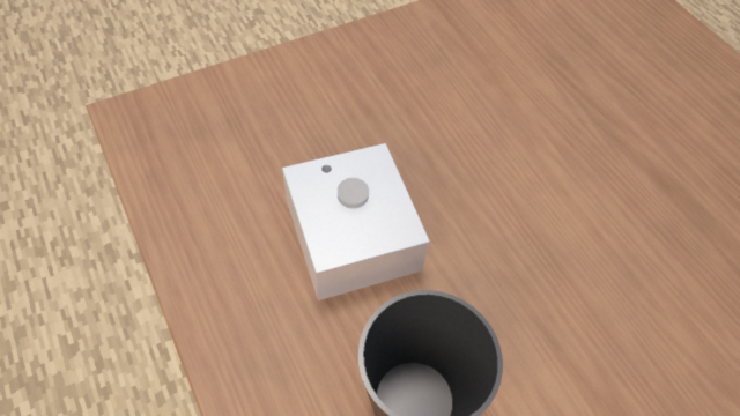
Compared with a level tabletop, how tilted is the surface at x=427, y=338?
82°
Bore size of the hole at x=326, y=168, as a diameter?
0.009 metres
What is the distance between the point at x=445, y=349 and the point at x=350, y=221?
0.121 metres
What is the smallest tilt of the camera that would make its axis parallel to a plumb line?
33°
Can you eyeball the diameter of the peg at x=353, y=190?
0.026 metres
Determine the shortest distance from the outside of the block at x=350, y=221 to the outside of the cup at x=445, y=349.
0.061 metres
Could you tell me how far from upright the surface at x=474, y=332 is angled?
8°
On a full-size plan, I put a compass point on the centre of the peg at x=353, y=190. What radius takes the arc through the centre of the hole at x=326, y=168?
0.034 metres
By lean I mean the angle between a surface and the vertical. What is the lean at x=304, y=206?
90°
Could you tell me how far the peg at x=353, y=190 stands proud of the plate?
0.007 metres
